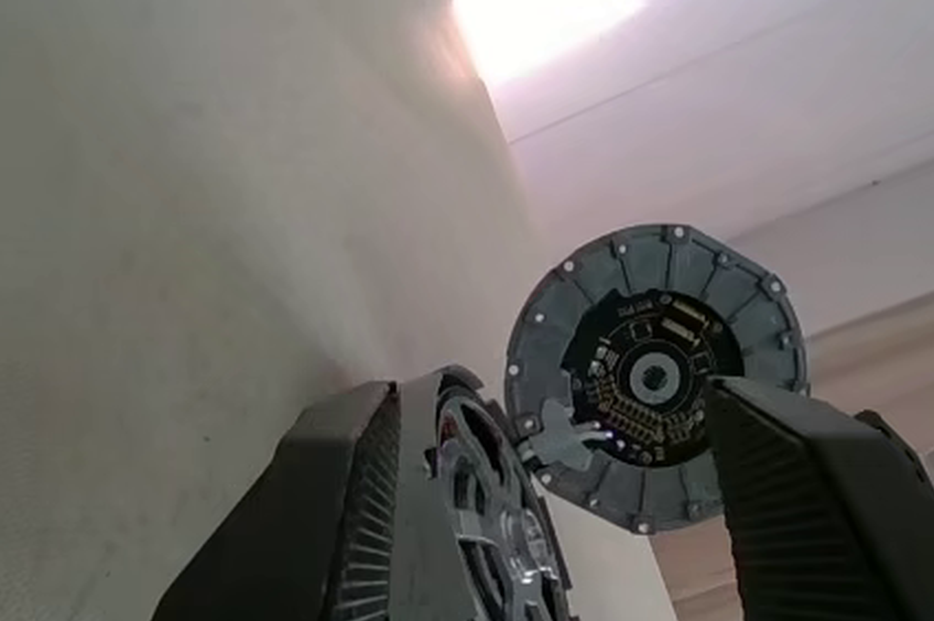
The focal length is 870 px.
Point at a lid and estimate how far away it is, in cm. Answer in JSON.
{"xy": [657, 307], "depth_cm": 22.3}
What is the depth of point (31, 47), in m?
0.168
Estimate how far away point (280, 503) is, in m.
0.074
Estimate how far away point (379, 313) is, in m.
0.293
